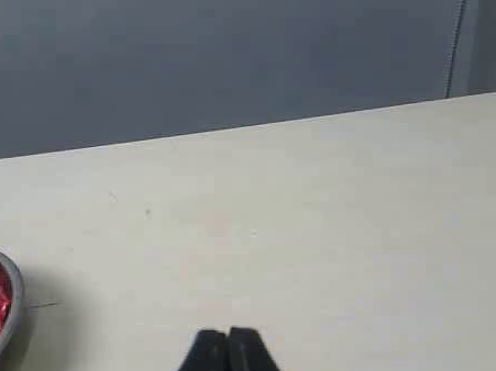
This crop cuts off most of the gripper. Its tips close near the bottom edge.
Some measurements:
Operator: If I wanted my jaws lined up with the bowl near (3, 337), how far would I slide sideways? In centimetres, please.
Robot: Left by 14.1 centimeters.
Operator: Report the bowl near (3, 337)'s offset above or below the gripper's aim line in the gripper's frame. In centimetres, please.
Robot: Down by 11.7 centimeters.
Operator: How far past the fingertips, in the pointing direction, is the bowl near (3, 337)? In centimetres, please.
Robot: 19.9 centimeters.
